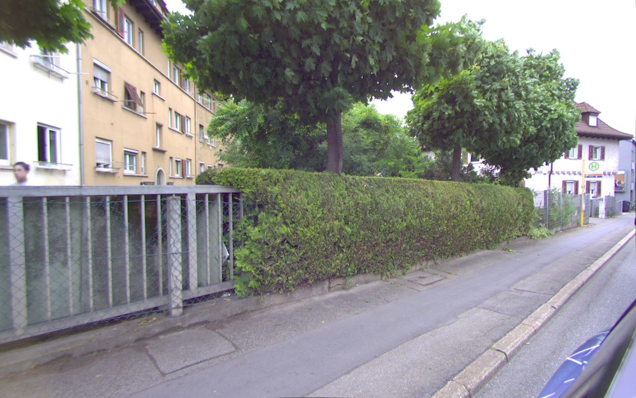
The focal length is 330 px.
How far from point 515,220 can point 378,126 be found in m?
5.63

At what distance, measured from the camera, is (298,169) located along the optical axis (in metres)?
4.14

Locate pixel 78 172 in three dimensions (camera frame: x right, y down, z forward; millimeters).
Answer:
(-8428, -791, 11789)

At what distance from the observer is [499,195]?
833 cm

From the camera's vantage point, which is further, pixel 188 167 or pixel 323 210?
pixel 188 167

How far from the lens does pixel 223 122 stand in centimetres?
1277

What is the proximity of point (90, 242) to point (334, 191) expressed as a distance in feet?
8.92

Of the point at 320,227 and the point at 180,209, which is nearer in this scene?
the point at 180,209

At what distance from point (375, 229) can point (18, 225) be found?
157 inches

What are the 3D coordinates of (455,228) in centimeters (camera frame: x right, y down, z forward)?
(289, 65, 669)

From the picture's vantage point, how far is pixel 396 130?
1254cm

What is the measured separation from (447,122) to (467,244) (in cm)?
263

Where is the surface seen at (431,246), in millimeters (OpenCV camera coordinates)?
(2231, 946, 6260)

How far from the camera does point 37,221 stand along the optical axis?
2595 mm

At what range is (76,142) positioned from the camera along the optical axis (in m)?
11.7

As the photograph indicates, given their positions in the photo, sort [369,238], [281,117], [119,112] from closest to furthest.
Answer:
1. [369,238]
2. [281,117]
3. [119,112]

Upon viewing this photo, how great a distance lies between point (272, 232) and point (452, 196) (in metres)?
4.32

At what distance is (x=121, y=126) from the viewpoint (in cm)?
1477

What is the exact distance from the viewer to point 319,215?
4.14m

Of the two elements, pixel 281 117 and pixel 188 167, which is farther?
pixel 188 167

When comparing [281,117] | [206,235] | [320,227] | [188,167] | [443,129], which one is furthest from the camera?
[188,167]

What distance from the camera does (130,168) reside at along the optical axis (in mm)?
16109

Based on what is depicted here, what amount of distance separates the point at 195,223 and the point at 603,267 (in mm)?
8459
